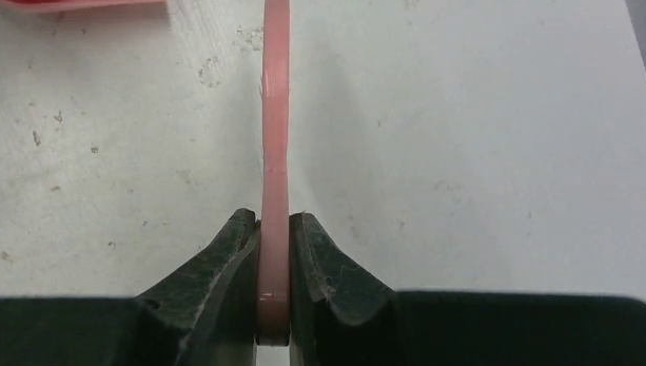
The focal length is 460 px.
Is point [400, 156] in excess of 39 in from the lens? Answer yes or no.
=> no
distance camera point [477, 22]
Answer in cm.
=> I'd say 42.4 cm.
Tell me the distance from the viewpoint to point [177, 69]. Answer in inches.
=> Estimated at 14.3 in.
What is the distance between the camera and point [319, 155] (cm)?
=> Roughly 39.7 cm.
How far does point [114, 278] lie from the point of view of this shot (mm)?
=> Roughly 362 mm.
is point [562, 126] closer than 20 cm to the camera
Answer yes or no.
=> no
